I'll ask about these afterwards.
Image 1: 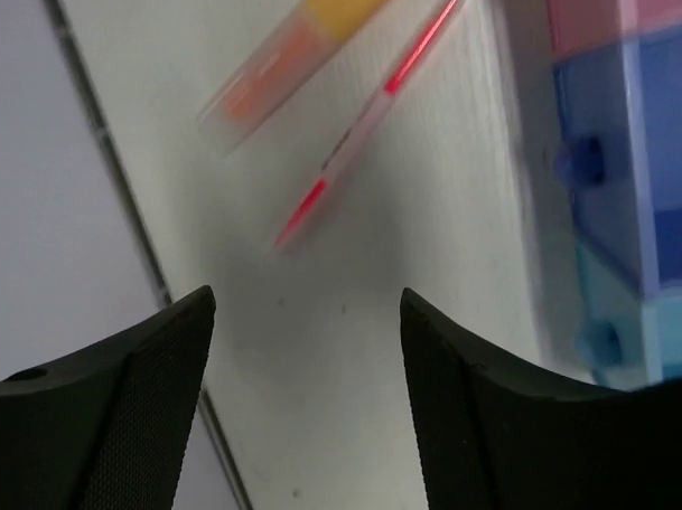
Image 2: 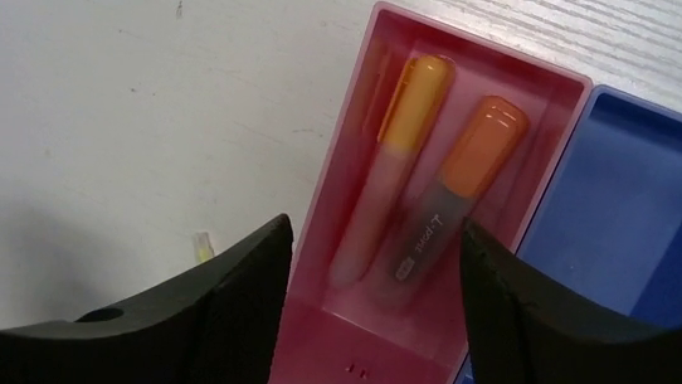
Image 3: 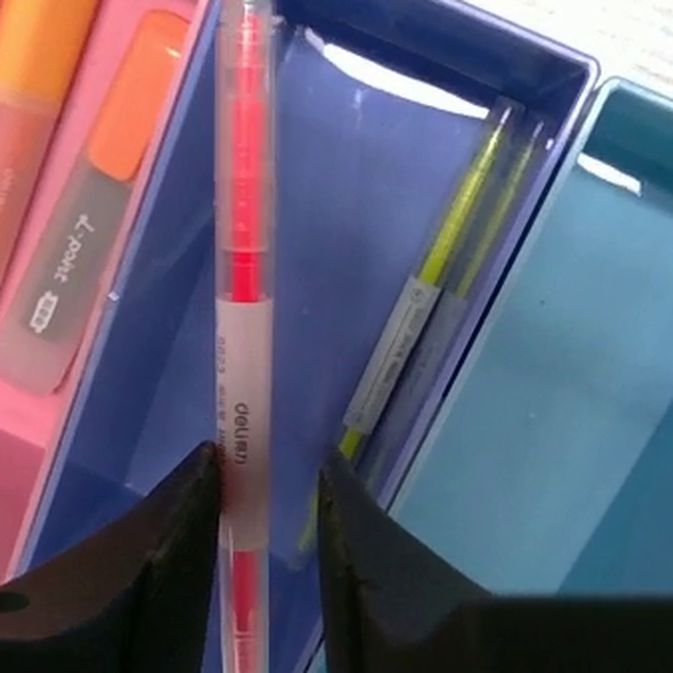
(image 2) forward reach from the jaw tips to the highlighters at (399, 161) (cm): 6
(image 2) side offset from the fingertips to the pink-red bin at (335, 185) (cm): left by 2
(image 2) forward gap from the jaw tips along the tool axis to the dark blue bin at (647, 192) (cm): 5
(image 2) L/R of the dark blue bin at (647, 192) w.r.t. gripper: right
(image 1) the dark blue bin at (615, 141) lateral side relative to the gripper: right
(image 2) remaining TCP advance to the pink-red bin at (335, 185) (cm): 4
